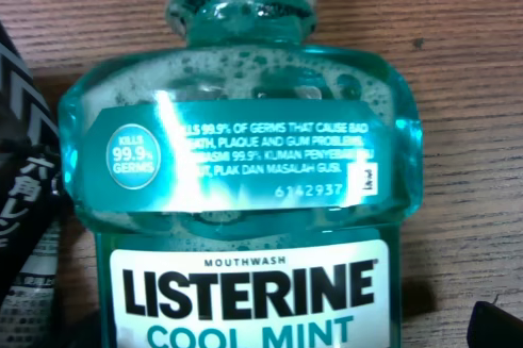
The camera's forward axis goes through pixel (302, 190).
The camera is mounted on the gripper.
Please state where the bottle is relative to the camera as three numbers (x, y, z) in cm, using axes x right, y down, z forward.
(-1.1, -0.9, 6.1)

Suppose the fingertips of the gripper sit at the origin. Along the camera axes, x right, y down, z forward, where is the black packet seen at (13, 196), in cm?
(-6.7, -3.3, -1.5)

